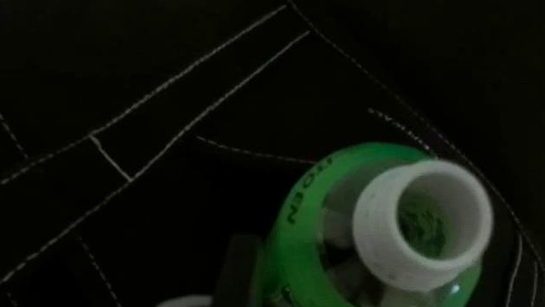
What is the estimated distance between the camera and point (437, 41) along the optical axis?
1.940ft

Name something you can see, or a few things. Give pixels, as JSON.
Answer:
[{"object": "bottle", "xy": [374, 250]}]

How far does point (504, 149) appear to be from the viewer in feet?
1.924

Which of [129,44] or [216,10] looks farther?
[216,10]

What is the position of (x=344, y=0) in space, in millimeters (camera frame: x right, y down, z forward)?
(69, -145, 612)

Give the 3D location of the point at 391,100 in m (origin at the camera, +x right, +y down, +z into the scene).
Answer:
(0.081, -0.036, 0.432)

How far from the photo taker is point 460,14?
58.2 cm

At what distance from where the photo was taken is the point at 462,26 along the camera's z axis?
0.583 meters

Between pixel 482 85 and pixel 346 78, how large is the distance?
8.87 inches

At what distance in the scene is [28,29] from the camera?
276 mm

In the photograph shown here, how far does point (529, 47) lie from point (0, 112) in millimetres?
471

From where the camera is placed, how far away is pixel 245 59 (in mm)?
357

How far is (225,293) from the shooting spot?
0.415ft

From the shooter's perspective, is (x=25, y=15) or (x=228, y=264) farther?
(x=25, y=15)

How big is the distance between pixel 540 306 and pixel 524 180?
21.0 cm

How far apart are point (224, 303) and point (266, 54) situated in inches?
10.47

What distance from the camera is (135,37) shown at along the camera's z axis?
317 mm

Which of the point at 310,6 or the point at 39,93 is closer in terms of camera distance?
the point at 39,93
